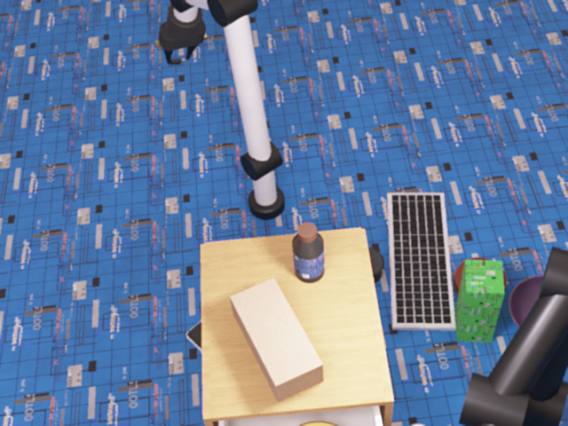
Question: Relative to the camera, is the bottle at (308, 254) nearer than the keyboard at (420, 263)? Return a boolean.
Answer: True

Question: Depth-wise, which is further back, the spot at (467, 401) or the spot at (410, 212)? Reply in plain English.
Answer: Of the spot at (467, 401) and the spot at (410, 212), the one with the larger depth is the spot at (410, 212).

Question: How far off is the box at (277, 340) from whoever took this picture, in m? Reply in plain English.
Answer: From where the picture was taken, the box at (277, 340) is about 1.24 m away.

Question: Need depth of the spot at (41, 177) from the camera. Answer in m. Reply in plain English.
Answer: Relative to the camera, the spot at (41, 177) sits at a depth of 2.04 m.

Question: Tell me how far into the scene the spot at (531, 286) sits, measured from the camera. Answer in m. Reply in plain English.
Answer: The estimated depth of the spot at (531, 286) from the camera is 1.73 m.

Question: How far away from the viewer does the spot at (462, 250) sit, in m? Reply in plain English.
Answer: In camera coordinates, the spot at (462, 250) has a depth of 1.83 m.

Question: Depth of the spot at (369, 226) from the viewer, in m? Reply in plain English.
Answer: Looking through the camera, the spot at (369, 226) is about 1.89 m away.

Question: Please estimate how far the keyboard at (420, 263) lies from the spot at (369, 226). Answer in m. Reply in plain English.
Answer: Going straight from the keyboard at (420, 263) to the spot at (369, 226) covers 0.15 m.

